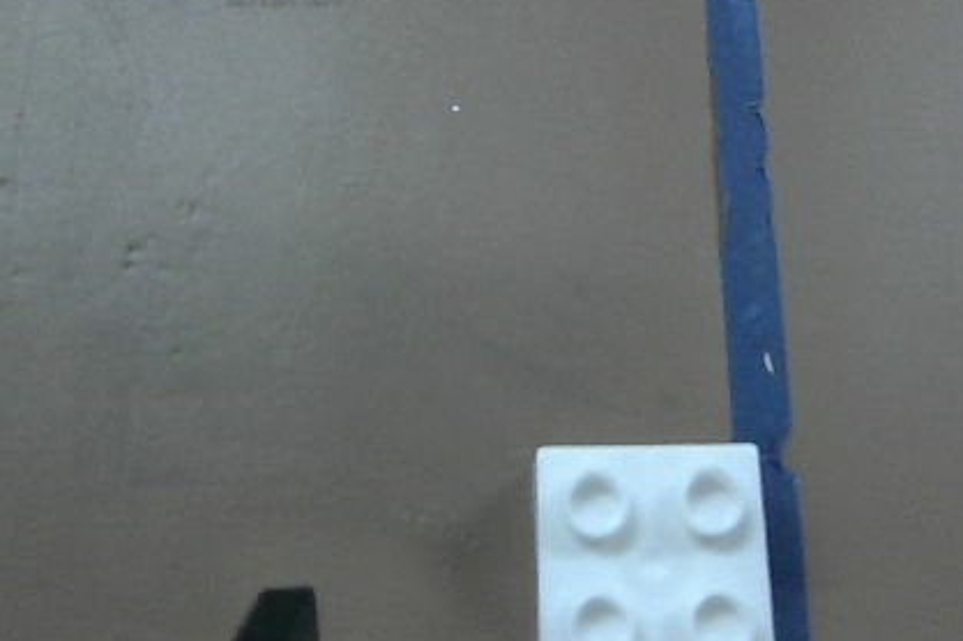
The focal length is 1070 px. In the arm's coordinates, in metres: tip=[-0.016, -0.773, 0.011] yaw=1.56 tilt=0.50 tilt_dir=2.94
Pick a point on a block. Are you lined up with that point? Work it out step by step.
Block: pixel (653, 536)
Spot straight below the gripper: (636, 609)
Error right in the picture ≈ 0.000 m
Error up in the picture ≈ 0.009 m
Picture right, in the arm's axes = (cos(yaw), sin(yaw)) = (cos(1.56), sin(1.56)) = (0.011, 1.000)
Picture up, in the arm's axes = (-sin(yaw), cos(yaw)) = (-1.000, 0.011)
Move = error right × picture right + error up × picture up = 0.000 × (0.011, 1.000) + 0.009 × (-1.000, 0.011) = (-0.009, 0.000) m
Goal = tip + move = (-0.016, -0.773) + (-0.009, 0.000) = (-0.025, -0.773) m
Length of the move = √((-0.009)² + 0.000²) = 0.009 m
Lined up (within 0.02 m)? 0.009 < 0.02, so yes
